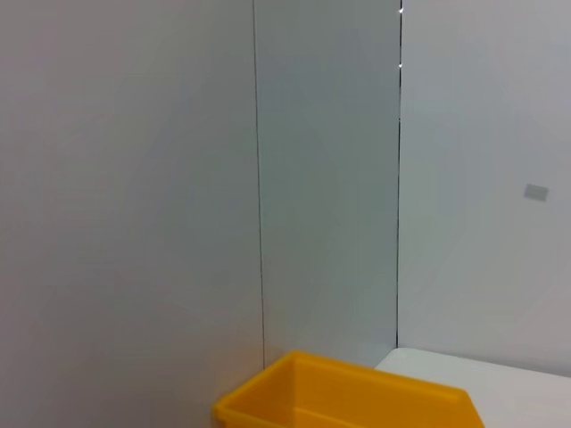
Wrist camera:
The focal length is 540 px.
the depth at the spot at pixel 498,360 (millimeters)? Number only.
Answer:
848
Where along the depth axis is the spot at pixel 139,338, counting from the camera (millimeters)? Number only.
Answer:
395
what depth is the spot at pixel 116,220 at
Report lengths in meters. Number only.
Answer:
0.367
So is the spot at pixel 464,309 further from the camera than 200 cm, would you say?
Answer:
no
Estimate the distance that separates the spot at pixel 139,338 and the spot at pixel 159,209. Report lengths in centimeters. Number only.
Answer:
9.4
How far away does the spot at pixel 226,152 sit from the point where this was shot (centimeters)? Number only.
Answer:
46.5
